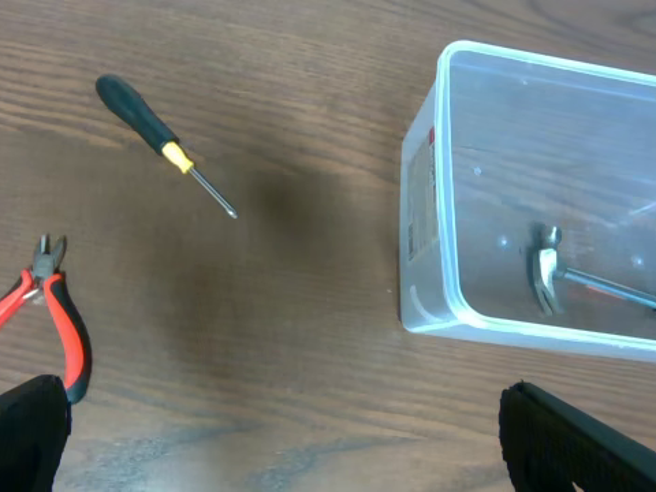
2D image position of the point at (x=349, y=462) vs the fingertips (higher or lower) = lower
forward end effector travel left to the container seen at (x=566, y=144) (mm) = 300
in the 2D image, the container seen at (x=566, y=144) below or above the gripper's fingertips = above
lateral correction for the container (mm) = right by 235
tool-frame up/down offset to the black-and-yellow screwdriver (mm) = up by 24
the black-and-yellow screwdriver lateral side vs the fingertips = left
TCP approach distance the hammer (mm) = 229
